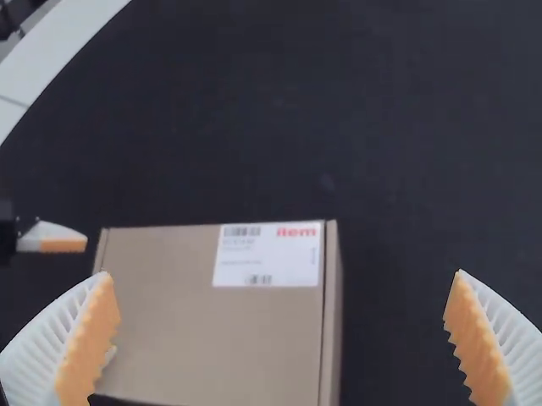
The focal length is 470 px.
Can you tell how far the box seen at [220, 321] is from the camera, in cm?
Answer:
28.9 centimetres.
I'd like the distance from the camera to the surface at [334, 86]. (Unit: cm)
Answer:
50.7 centimetres.
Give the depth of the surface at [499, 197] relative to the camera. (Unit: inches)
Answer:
15.7 inches.
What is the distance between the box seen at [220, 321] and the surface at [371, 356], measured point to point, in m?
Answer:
0.133 metres.
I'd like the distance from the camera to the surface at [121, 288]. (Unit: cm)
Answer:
31.9 centimetres.
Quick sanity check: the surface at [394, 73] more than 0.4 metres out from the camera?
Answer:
Yes.
